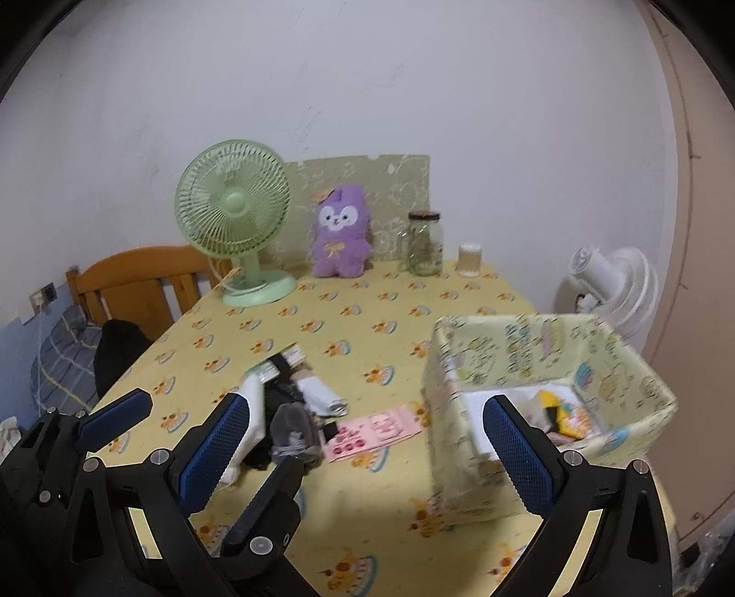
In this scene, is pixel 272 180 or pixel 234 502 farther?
pixel 272 180

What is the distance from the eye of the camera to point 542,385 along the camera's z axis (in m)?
0.275

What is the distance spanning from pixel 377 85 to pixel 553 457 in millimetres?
776

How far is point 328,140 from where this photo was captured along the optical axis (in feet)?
1.993

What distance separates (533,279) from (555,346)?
0.606 m

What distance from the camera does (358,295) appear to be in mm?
561

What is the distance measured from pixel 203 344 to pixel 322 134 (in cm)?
55.8

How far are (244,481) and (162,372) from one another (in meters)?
0.259

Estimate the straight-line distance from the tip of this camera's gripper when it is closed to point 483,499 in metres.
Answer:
0.101

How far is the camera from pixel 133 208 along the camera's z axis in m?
0.667

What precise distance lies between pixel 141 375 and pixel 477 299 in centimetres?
61.3

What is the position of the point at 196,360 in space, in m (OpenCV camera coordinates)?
(-0.264, 0.069, 0.385)

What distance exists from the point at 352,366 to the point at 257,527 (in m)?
0.297

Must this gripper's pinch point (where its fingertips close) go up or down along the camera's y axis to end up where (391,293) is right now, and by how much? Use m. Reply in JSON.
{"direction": "up", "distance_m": 0.083}

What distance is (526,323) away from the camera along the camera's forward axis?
0.247 metres

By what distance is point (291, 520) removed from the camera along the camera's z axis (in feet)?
0.259

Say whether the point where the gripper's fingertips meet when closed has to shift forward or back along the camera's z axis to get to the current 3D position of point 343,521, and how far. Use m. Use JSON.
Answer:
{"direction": "forward", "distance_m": 0.052}

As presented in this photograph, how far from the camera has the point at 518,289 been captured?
2.528 feet

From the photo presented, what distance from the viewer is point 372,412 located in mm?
291

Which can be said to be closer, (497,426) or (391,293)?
(497,426)

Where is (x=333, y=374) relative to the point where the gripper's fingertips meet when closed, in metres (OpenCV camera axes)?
(-0.041, 0.037, 0.221)

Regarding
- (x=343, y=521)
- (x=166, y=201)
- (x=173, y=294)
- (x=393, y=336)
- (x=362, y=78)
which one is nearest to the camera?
(x=343, y=521)

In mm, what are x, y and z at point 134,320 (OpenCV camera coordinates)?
(-908, 15, 841)

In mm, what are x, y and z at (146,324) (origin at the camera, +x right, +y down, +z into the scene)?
(-839, 30, 847)

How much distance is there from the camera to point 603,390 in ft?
0.682

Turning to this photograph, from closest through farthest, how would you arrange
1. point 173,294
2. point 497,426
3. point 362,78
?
1. point 497,426
2. point 362,78
3. point 173,294

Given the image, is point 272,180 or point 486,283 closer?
point 272,180
